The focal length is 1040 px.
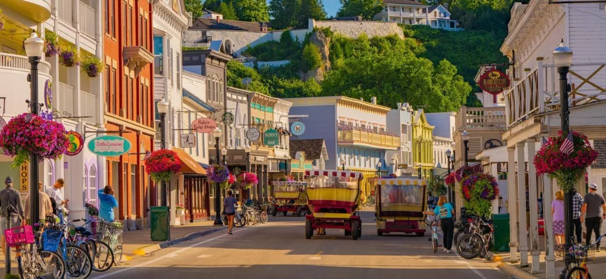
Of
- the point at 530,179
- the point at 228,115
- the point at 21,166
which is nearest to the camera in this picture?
the point at 530,179

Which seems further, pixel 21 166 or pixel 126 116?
pixel 126 116

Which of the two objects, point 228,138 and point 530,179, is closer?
point 530,179

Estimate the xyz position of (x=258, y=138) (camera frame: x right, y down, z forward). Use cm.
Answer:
(-319, -4, 7525)

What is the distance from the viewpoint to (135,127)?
42750mm

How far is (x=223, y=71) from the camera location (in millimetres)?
69688

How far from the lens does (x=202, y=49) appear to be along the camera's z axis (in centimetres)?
6725

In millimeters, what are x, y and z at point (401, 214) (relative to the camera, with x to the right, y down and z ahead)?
(3639, 2754, 38438)

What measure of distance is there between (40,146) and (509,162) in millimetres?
10901

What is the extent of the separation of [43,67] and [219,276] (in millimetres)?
10452

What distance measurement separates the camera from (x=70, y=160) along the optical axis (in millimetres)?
33594

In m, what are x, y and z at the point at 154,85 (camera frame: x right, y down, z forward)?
(-7.03, -2.54, 49.19)

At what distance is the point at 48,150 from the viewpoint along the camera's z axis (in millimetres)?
18031

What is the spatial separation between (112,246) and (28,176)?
7.69 m

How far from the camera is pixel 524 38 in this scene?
44281 millimetres

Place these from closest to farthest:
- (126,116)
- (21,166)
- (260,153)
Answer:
(21,166) < (126,116) < (260,153)

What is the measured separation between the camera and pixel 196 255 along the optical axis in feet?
86.4

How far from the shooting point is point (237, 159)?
230ft

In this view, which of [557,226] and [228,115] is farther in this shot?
[228,115]

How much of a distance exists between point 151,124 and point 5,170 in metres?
17.8

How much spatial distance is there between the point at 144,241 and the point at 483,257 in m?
10.6

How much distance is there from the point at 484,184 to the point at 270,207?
41.0 metres

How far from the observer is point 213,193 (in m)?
61.5
